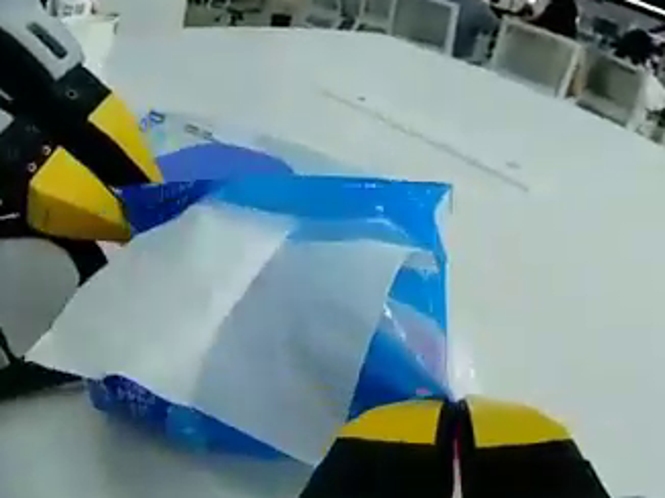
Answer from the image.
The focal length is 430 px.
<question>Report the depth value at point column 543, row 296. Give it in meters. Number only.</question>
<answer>0.224</answer>
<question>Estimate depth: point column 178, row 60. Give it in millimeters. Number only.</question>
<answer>546</answer>
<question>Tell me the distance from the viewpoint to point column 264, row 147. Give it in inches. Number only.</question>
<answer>11.6</answer>
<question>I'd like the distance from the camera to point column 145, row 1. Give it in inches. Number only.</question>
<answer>66.1</answer>
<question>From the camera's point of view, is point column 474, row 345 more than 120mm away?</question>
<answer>yep</answer>
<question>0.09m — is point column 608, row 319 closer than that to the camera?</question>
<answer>nope</answer>
